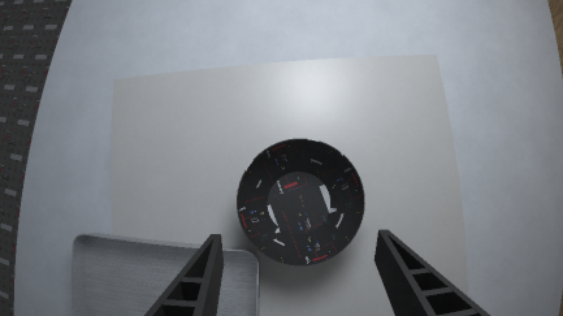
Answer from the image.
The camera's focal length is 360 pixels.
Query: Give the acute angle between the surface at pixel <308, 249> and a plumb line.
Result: Approx. 32 deg.
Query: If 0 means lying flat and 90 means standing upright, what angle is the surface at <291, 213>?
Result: Approx. 0 deg.
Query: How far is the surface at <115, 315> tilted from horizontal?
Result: Approx. 0 deg.
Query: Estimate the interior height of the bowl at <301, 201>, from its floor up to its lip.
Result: Approx. 0.067 metres.
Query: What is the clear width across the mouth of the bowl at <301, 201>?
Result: Approx. 0.160 metres.
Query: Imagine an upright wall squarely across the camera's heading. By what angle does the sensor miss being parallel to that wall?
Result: Approx. 82 deg.
